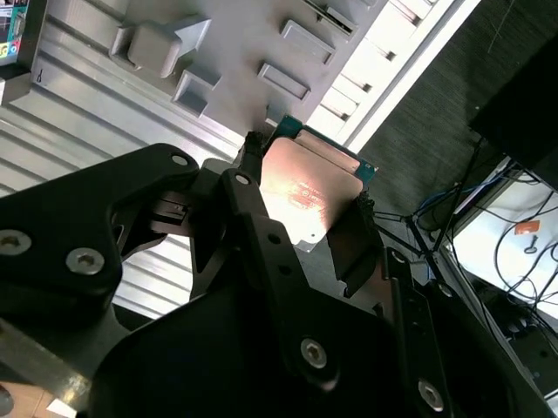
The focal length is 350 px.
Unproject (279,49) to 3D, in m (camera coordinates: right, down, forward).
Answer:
(0.002, -0.164, 0.358)

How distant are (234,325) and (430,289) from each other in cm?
7.0

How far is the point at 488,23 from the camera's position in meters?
1.08

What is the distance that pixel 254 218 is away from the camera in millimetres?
89

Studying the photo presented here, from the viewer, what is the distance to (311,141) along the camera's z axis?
13.5 cm

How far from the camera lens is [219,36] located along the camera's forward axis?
353mm

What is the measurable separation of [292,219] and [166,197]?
0.216 feet

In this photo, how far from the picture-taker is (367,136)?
41.5cm

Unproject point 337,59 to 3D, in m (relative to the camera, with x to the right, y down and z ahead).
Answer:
(0.063, -0.155, 0.362)

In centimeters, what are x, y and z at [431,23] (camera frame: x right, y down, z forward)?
(15.7, -18.8, 34.9)

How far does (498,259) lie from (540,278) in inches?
9.98

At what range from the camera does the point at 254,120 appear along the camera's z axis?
0.40 metres

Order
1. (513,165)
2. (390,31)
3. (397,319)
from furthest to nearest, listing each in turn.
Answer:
(513,165) > (390,31) > (397,319)

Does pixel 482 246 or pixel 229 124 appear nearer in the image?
pixel 229 124

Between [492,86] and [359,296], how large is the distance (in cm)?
136.2

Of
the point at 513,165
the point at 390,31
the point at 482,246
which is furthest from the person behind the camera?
the point at 482,246

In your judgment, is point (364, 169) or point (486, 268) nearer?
point (364, 169)

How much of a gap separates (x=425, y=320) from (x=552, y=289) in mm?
1918

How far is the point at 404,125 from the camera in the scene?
4.178 ft

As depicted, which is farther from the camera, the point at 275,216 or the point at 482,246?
the point at 482,246

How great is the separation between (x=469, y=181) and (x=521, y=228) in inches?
11.73

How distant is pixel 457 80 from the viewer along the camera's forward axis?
1.18 meters

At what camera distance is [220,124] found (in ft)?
1.33
